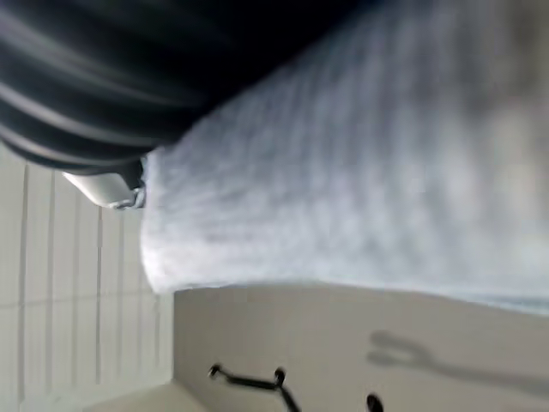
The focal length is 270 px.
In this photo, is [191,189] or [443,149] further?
[191,189]

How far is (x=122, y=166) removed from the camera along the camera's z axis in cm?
11.1

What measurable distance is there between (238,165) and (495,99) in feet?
0.175

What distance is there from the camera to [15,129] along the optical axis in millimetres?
63

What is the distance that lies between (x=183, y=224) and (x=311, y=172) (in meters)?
0.047

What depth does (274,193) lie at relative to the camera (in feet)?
0.221

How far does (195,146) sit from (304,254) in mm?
39

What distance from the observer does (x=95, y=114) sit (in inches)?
2.43

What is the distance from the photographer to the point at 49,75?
0.054 m

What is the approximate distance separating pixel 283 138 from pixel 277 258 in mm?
31

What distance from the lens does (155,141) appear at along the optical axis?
0.072 metres

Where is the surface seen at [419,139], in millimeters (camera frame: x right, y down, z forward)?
(26, -13, 45)

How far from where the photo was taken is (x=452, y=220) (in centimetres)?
4.7

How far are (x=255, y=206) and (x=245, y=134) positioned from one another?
19mm

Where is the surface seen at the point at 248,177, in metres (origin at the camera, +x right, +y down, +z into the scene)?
(-0.004, -0.011, 0.072)

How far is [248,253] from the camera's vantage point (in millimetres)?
77

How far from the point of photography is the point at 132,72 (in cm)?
6.5

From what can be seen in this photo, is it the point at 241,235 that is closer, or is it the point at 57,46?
the point at 57,46

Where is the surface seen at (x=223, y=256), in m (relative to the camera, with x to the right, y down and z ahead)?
(-0.012, 0.011, 0.082)

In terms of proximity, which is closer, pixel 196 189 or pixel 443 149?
pixel 443 149
